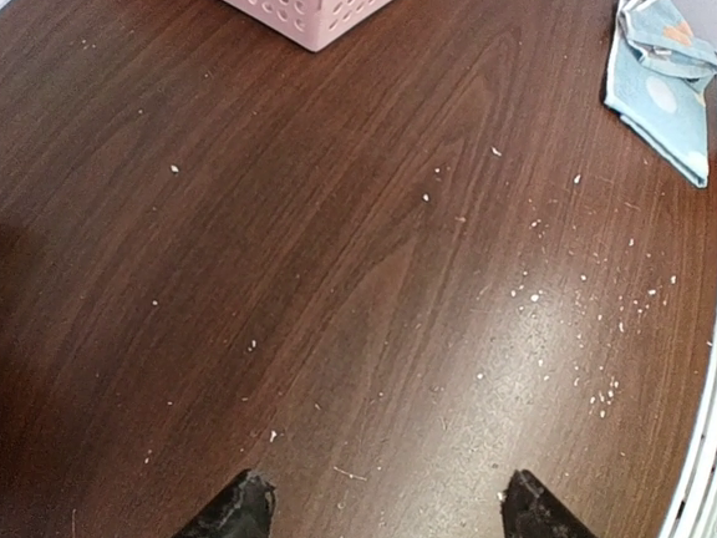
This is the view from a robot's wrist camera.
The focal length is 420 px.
Prompt: How far away does the spot at [253, 279] sit from the point where this was shot? Answer in m.
Response: 0.218 m

Prompt: How far into the scene is the spot at [121, 338], counting from the camera? Answer in m.
Response: 0.197 m

Prompt: What's the range from the camera to the spot at [86, 315]? Answer in m.
Response: 0.196 m

